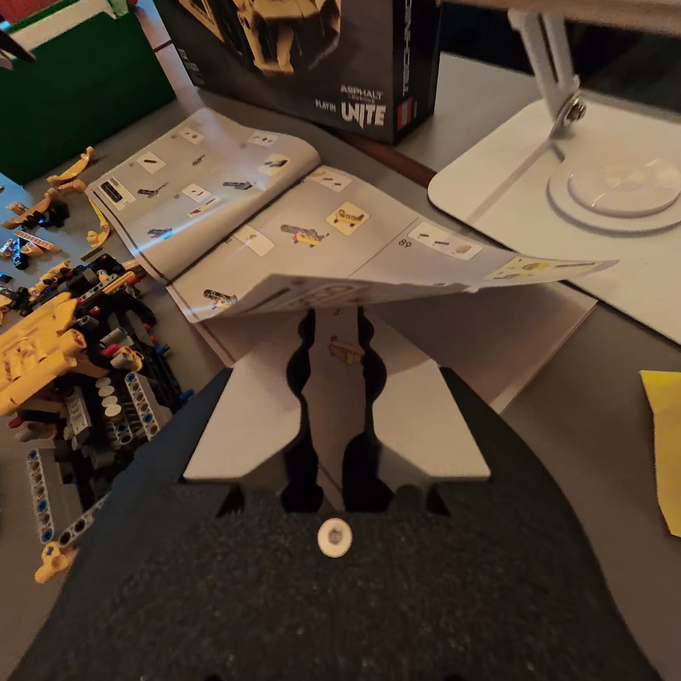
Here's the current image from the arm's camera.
If you measured from the camera, how much farther would the spot at (519, 177) be than the spot at (529, 418)?

7 centimeters

The spot at (21, 434) is less than 8 centimeters from camera, true? Answer yes or no.

No

i need the depth for the spot at (218, 44)

34 centimeters

Give me the depth of the spot at (29, 7).

62 centimeters

Let me check the distance from the spot at (21, 434) to the spot at (385, 153).

35 centimeters

